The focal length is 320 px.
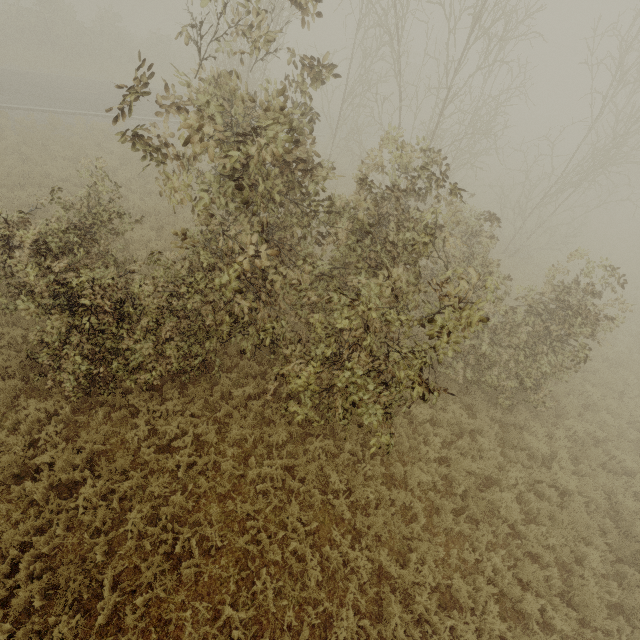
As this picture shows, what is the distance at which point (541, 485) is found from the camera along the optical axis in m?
8.73

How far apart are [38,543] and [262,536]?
391cm

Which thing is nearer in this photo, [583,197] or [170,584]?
[170,584]

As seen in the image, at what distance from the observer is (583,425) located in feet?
34.0

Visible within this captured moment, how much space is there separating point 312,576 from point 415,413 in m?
4.88

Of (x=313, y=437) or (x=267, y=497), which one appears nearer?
(x=267, y=497)

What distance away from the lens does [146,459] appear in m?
7.06

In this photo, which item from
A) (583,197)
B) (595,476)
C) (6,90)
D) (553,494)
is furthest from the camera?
(583,197)

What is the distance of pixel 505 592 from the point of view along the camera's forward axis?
691 cm

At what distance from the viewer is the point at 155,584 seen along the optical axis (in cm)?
580

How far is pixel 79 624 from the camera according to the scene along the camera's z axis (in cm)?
532

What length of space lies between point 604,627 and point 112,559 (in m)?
10.2

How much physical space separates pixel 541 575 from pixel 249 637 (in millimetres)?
6306

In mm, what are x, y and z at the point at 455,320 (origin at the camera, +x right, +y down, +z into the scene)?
(1998, 7, 4719)

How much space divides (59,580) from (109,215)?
714cm

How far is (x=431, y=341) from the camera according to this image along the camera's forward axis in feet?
34.7

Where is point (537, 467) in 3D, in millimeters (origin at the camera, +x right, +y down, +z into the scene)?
(6229, 4224, 9164)

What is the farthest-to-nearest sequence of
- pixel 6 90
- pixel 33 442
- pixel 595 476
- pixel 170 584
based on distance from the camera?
pixel 6 90 > pixel 595 476 > pixel 33 442 > pixel 170 584

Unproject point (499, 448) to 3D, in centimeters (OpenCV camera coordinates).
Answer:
(514, 368, 916)

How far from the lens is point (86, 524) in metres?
6.22

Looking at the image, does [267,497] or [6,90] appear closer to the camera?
[267,497]

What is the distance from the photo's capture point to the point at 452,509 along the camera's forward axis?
797 centimetres

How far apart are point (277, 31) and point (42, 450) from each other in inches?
353
